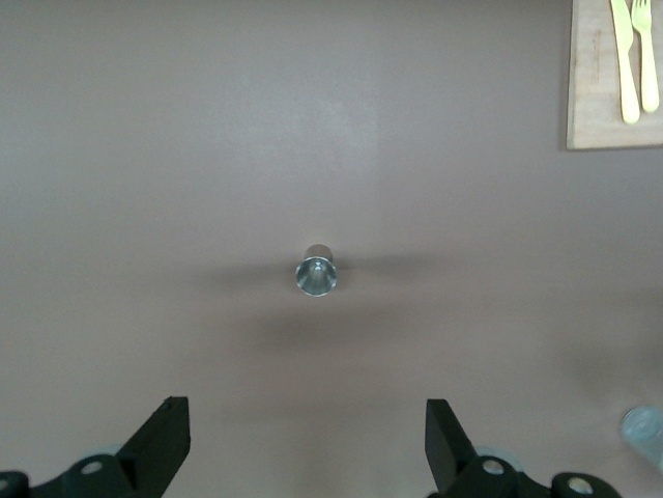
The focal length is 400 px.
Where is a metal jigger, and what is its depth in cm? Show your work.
Position in the image: (316, 272)
Opposite edges: (296, 270), (336, 270)
Size in the image = 336 − 296 = 40 px
True size ≈ 5.0 cm
Depth = focal length × true size / size in the image = 400 × 5.0 / 40 = 50.0 cm
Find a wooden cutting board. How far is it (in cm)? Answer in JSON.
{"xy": [597, 127], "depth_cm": 54.9}
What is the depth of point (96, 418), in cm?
62.1
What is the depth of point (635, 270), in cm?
60.8
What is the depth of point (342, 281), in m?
0.597
